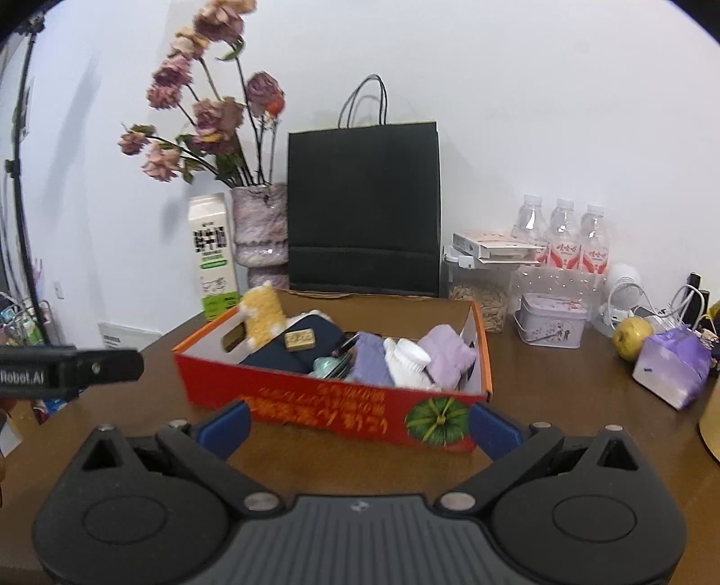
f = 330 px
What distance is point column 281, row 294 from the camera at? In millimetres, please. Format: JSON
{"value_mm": 518}
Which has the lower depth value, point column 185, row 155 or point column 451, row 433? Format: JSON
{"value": "point column 451, row 433"}
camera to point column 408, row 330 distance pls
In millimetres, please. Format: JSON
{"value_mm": 489}
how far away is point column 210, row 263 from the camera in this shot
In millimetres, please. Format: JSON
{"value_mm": 552}
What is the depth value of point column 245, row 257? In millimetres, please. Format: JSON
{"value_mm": 562}
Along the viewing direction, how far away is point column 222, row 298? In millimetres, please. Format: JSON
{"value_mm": 583}
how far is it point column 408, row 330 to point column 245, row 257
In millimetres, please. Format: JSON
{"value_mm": 313}
